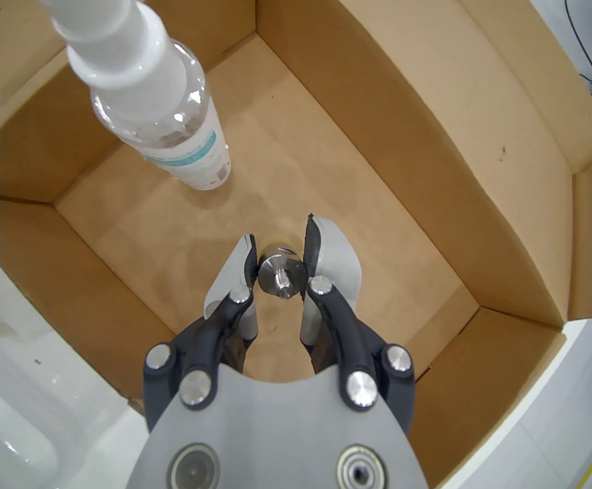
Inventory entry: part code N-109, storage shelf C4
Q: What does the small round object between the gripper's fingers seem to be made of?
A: Shiny metal
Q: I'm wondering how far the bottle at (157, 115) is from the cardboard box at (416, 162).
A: 14.9 centimeters
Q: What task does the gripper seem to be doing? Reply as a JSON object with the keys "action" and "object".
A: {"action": "gripping", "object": "small round silver part"}
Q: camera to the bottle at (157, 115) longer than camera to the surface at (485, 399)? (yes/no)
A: No
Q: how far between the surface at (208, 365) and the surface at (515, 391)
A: 19.9 centimeters
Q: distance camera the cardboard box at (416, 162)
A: 14.5 centimeters
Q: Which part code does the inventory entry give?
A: The part code given is N-109.
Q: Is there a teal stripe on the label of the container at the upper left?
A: Yes, there is.
